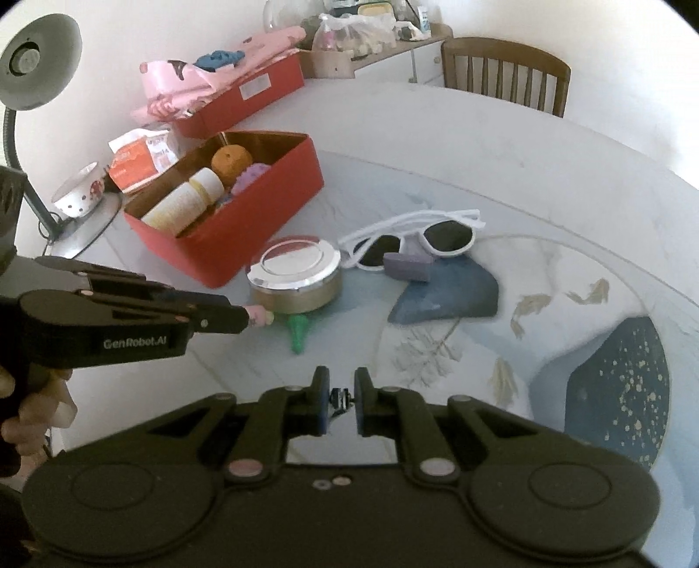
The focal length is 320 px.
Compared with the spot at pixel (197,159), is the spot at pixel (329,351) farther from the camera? No
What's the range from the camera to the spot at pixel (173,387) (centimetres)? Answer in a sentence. The depth of the spot at pixel (173,387) is 23.5 centimetres.
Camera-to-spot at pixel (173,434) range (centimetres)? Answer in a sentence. The range from the camera to the spot at pixel (173,434) is 6.7 centimetres.
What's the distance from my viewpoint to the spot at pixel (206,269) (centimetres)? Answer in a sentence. The spot at pixel (206,269) sits 27.1 centimetres from the camera.
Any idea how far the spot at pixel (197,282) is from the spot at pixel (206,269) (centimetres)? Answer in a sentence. Measured point to point, the spot at pixel (197,282) and the spot at pixel (206,269) are 4.2 centimetres apart.
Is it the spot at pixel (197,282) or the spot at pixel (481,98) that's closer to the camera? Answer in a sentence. Measured from the camera, the closer of the spot at pixel (197,282) and the spot at pixel (481,98) is the spot at pixel (197,282).
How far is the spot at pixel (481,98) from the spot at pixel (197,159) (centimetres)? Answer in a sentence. The vector from the spot at pixel (481,98) to the spot at pixel (197,159) has a length of 47.3 centimetres.
